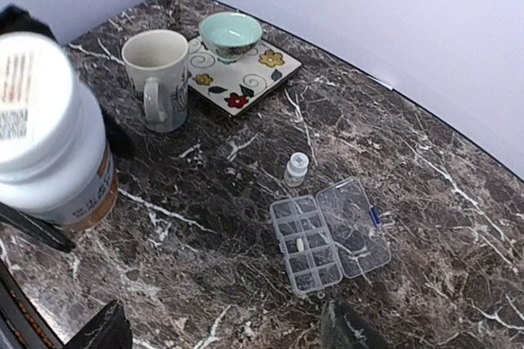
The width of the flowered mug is 8 centimetres.
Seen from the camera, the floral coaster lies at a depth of 57 centimetres.
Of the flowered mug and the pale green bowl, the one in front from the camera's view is the flowered mug.
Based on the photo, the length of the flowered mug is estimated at 15 centimetres.
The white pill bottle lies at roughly 7 centimetres from the camera.
